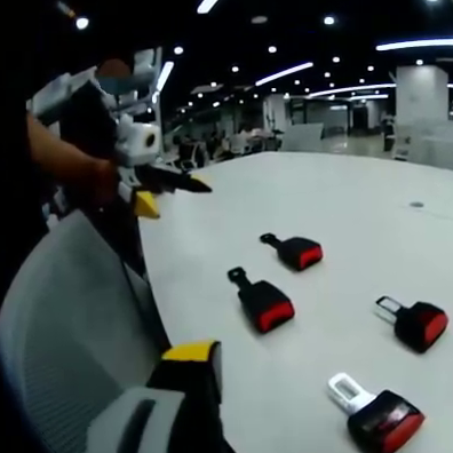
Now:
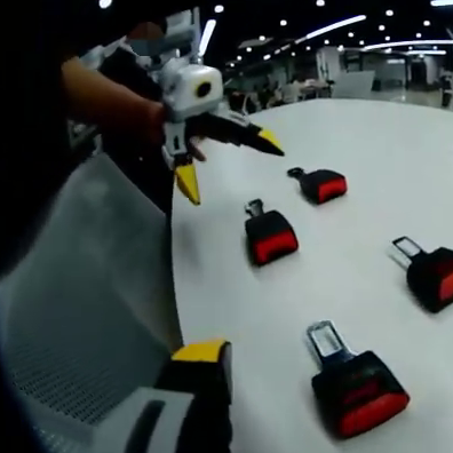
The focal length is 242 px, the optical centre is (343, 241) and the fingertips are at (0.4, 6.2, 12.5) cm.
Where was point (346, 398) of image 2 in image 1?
[379, 427]
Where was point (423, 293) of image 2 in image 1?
[411, 339]
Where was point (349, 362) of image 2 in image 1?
[374, 400]
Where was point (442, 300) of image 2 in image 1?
[427, 343]
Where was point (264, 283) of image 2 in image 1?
[271, 349]
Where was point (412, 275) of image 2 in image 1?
[399, 327]
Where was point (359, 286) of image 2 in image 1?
[356, 342]
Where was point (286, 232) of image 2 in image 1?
[283, 303]
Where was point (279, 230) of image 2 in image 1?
[276, 301]
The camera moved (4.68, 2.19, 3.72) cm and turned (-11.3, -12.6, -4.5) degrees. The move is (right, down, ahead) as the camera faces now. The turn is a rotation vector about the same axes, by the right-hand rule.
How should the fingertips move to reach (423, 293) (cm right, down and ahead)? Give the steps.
In image 1: (411, 339)
Lens distortion: significant, but it mostly cancels in the depth
Corrected for the turn = (411, 339) rotated by (11.3, 12.6, 4.5) degrees = (460, 300)
Disparity in x = 460 - 423 = 37 px
Pixels from centre = 460 - 343 = 117 px
Depth = (focal length * move right - pixels from centre * move ahead) / disparity = (242 * 4.68 - 117 * 3.72) / 37 = (1132.56 - 435.24) / 37 = 697.32 / 37 = 18.8 cm
Right of the camera ~ 6.6 cm
Down from the camera ~ 4.3 cm
Offset = (right, down, depth) - fingertips = (6.6, 4.3, 18.8) - (0.4, 6.2, 12.5) = (6.2, -1.9, 6.3) cm
Between the fingers? no
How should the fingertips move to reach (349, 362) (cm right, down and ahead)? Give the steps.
In image 1: (374, 400)
Lens distortion: significant, but it mostly cancels in the depth
Corrected for the turn = (374, 400) rotated by (11.3, 12.6, 4.5) degrees = (414, 348)
Disparity in x = 414 - 349 = 65 px
Pixels from centre = 414 - 343 = 71 px
Depth = (focal length * move right - pixels from centre * move ahead) / disparity = (242 * 4.68 - 71 * 3.72) / 65 = (1132.56 - 264.12) / 65 = 868.44 / 65 = 13.4 cm
Right of the camera ~ 0.4 cm
Down from the camera ~ 7.4 cm
Offset = (right, down, depth) - fingertips = (0.4, 7.4, 13.4) - (0.4, 6.2, 12.5) = (0.0, 1.2, 0.9) cm
Between the fingers? maybe
